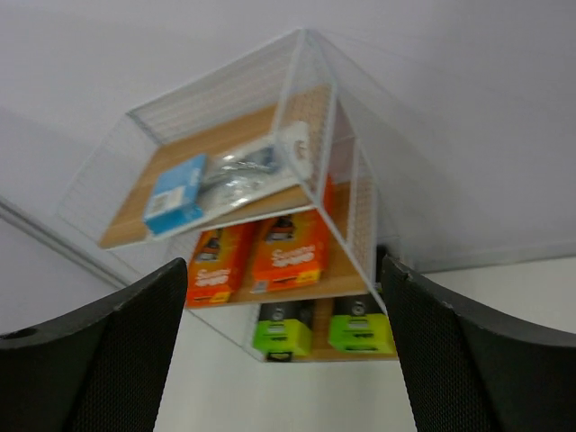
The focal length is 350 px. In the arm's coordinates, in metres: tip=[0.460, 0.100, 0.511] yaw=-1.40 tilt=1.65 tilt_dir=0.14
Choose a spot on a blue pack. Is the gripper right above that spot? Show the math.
Blue pack: pixel (171, 207)
Spot straight below the gripper: below the image
Offset right in the image ≈ -0.159 m
Offset up in the image ≈ 0.170 m
Image right, in the arm's axes = (cos(yaw), sin(yaw)) = (cos(-1.40), sin(-1.40)) = (0.170, -0.985)
Image up, in the arm's axes = (-sin(yaw), cos(yaw)) = (0.985, 0.170)
Move = offset right × image right + offset up × image up = -0.159 × (0.170, -0.985) + 0.170 × (0.985, 0.170) = (0.140, 0.186) m
Target = tip + move = (0.460, 0.100) + (0.140, 0.186) = (0.600, 0.286) m
Length of the move = √(0.140² + 0.186²) = 0.233 m
Lined up (within 0.02 m)? 0.233 ≥ 0.02, so no
